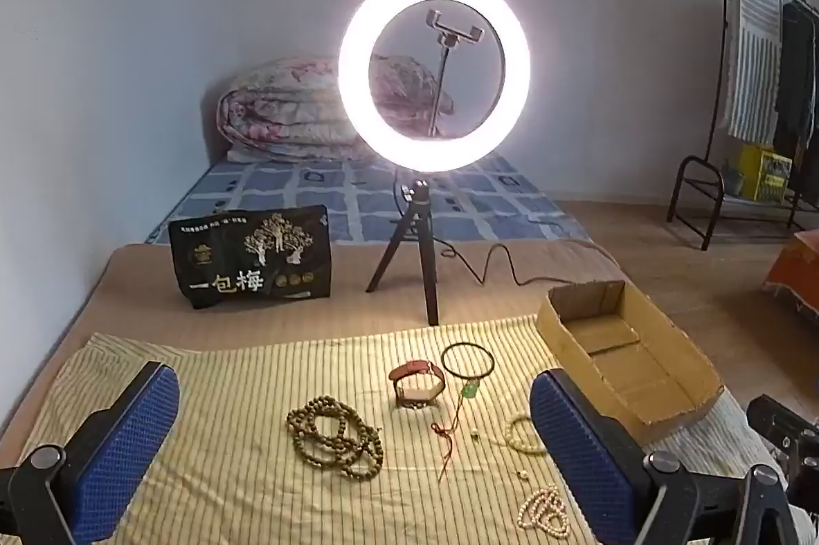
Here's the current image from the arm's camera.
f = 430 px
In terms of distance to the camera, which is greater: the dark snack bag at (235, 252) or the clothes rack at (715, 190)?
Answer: The clothes rack
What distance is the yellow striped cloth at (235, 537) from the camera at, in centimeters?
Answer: Roughly 31.4 cm
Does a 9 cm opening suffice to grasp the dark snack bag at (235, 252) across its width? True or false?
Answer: False
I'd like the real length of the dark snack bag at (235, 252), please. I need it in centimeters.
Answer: Roughly 23.2 cm
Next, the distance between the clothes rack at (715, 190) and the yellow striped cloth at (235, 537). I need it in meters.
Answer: Roughly 2.276 m
